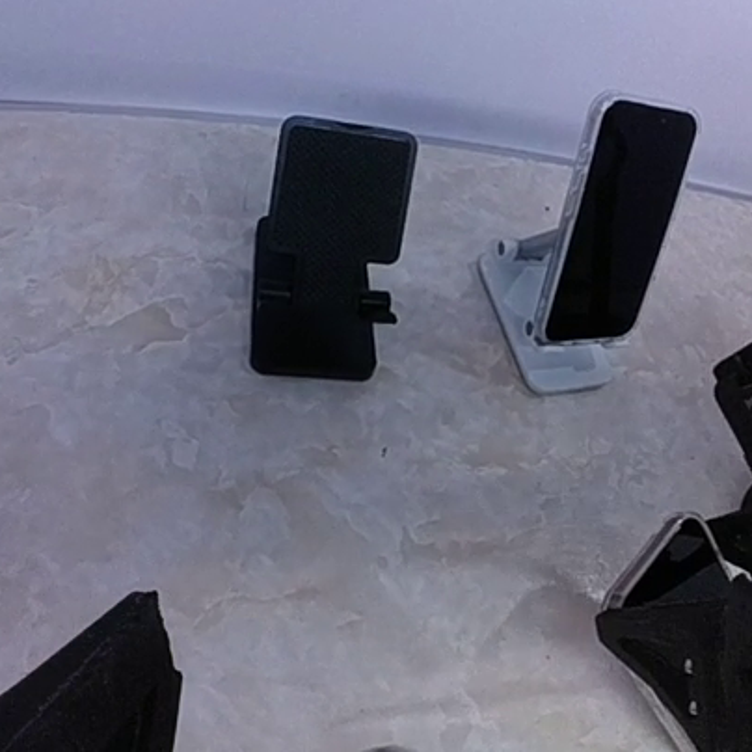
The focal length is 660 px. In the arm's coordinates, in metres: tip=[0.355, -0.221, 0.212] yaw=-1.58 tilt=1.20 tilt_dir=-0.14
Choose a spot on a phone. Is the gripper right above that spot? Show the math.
Phone: at (633, 151)
Going straight down, the gripper lands at: (289, 724)
Gap right in the picture ≈ 0.129 m
Gap up in the picture ≈ 0.257 m
Picture right, in the arm's axes = (cos(yaw), sin(yaw)) = (cos(-1.58), sin(-1.58)) = (-0.009, -1.000)
Picture up, in the arm's axes = (-sin(yaw), cos(yaw)) = (1.000, -0.009)
Move = gap right · picture right + gap up · picture up = 0.129 · (-0.009, -1.000) + 0.257 · (1.000, -0.009) = (0.256, -0.131) m
New position = tip + move = (0.355, -0.221) + (0.256, -0.131) = (0.611, -0.352) m
Length of the move = √(0.256² + (-0.131)²) = 0.288 m
Lined up (within 0.02 m)? 0.288 ≥ 0.02, so no
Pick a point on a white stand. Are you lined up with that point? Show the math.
White stand: at (514, 267)
Going straight down, the gripper lands at: (289, 724)
Gap right in the picture ≈ 0.118 m
Gap up in the picture ≈ 0.291 m
Picture right, in the arm's axes = (cos(yaw), sin(yaw)) = (cos(-1.58), sin(-1.58)) = (-0.009, -1.000)
Picture up, in the arm's axes = (-sin(yaw), cos(yaw)) = (1.000, -0.009)
Move = gap right · picture right + gap up · picture up = 0.118 · (-0.009, -1.000) + 0.291 · (1.000, -0.009) = (0.290, -0.121) m
New position = tip + move = (0.355, -0.221) + (0.290, -0.121) = (0.645, -0.342) m
Length of the move = √(0.290² + (-0.121)²) = 0.314 m
Lined up (within 0.02 m)? 0.314 ≥ 0.02, so no
